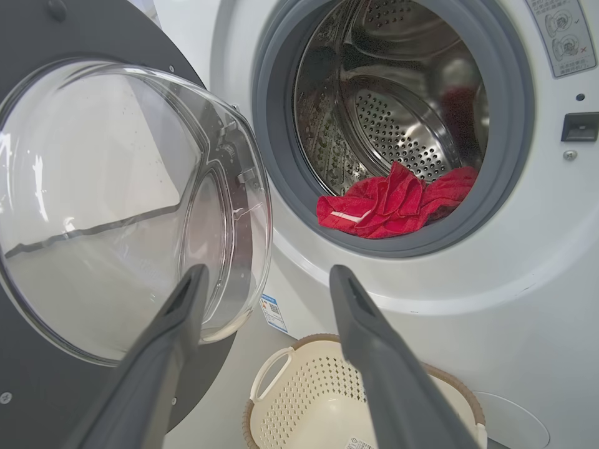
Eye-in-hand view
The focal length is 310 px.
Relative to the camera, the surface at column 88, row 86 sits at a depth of 198 mm.
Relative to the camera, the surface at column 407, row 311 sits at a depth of 408 mm.
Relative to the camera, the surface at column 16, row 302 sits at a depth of 158 mm.
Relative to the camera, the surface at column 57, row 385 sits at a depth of 176 mm.
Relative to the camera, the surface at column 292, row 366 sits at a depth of 475 mm.
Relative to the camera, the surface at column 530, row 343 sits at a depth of 324 mm.
